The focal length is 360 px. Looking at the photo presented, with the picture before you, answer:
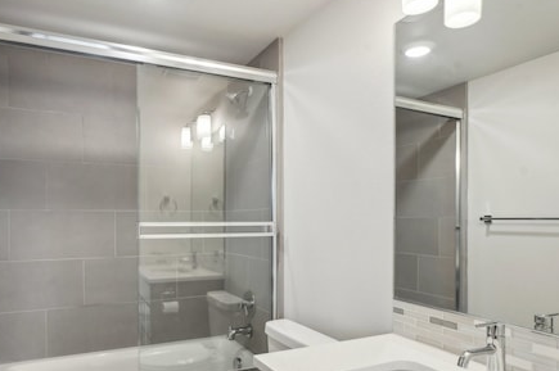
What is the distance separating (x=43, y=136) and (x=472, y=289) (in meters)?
2.50

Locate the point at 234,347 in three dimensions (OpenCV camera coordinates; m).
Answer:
(-0.27, 0.96, 2.05)

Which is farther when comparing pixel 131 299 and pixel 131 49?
pixel 131 299

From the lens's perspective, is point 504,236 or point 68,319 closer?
point 504,236

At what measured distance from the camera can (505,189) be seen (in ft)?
4.12

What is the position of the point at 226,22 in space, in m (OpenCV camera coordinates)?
(-0.32, -0.93, 2.12)

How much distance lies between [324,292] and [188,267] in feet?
2.47

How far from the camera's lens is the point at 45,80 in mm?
2272

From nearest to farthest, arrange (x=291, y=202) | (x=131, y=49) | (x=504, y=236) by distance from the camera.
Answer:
(x=504, y=236), (x=131, y=49), (x=291, y=202)

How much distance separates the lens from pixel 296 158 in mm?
2155

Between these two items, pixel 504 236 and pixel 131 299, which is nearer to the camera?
pixel 504 236

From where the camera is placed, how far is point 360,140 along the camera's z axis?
174 cm

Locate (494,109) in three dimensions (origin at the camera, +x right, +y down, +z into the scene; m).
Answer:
(0.67, -0.23, 1.29)

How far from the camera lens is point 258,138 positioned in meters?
2.28

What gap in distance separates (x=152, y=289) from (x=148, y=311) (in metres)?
0.12

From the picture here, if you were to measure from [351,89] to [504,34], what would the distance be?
0.63 m

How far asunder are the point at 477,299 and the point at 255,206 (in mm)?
1262

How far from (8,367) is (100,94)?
1.89 metres

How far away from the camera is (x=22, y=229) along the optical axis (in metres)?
2.11

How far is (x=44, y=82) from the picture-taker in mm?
2266

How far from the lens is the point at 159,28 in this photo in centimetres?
214

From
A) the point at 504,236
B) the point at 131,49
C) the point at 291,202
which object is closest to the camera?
the point at 504,236

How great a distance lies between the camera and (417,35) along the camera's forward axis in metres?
1.56
